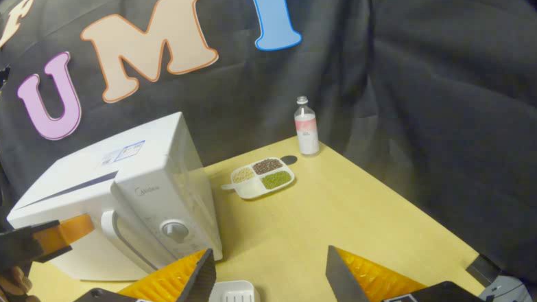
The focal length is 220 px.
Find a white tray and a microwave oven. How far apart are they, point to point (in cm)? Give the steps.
White tray: at (249, 188), depth ≈ 54.9 cm
Microwave oven: at (130, 181), depth ≈ 24.3 cm
Offset across the image ≈ 14.0 cm
Depth offset = 54.9 - 24.3 = 30.6 cm
Straight-line distance = sqrt(offset across the image^2 + depth offset^2) = sqrt(14.0^2 + 30.6^2) = 33.7 cm
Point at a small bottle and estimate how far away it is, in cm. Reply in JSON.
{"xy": [304, 116], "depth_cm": 57.3}
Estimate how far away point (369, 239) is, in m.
0.348
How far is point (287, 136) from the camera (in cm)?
75.3
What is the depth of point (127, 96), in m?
0.516
